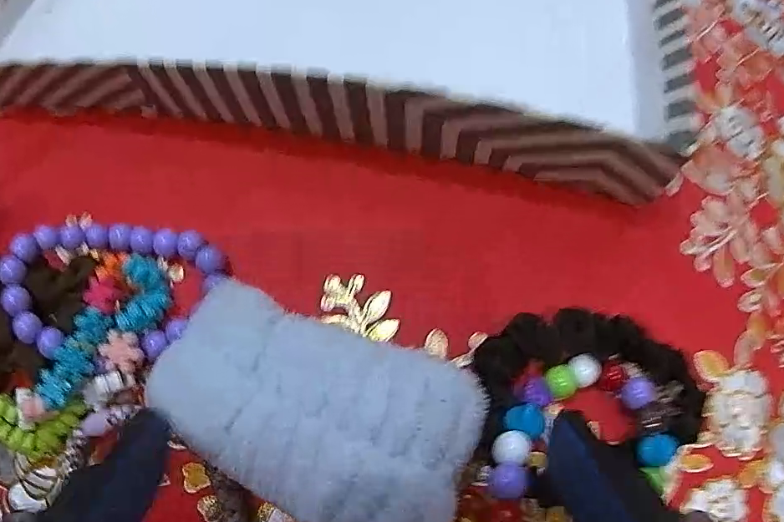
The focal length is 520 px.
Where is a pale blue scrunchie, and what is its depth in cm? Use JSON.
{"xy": [351, 433], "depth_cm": 10.6}
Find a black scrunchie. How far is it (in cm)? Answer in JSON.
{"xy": [500, 361], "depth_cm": 13.5}
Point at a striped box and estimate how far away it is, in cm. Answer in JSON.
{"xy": [318, 104], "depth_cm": 15.1}
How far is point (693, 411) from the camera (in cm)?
12.1
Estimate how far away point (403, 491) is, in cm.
10.3
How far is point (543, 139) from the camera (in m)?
0.136
